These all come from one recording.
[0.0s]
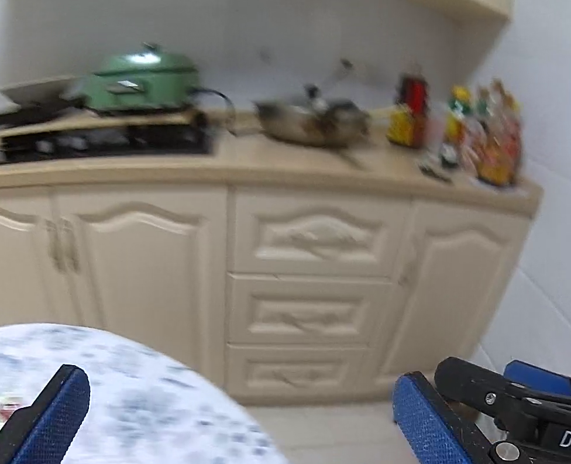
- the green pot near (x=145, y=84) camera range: 77.2 centimetres
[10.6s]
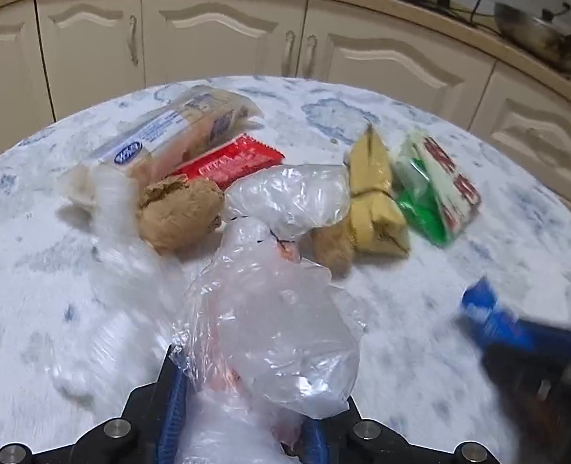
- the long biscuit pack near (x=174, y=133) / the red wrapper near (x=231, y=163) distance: 3.5 centimetres
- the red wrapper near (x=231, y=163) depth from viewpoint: 18.3 centimetres
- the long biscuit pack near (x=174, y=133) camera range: 18.2 centimetres
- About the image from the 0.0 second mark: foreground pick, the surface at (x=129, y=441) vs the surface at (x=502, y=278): the surface at (x=129, y=441)
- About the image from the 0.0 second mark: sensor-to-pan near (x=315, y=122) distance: 95.7 centimetres
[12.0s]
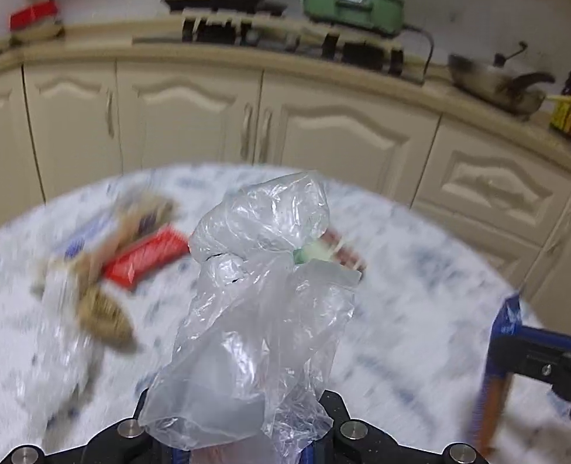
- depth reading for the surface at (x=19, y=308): 19.7 centimetres
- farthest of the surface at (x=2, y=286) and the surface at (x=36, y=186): the surface at (x=36, y=186)
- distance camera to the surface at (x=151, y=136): 93.8 centimetres
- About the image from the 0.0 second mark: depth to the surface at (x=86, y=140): 83.2 centimetres
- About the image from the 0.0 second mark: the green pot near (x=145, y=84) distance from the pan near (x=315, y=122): 44.3 centimetres
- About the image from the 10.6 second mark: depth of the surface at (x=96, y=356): 10.5 centimetres
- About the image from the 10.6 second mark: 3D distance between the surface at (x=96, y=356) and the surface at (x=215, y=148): 14.1 centimetres
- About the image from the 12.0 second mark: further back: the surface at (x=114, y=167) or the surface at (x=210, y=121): the surface at (x=114, y=167)
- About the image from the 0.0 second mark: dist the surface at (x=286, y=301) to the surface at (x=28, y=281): 72.8 centimetres
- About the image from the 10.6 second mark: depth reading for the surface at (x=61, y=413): 8.9 centimetres
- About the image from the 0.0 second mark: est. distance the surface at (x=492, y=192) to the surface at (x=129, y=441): 100.1 centimetres
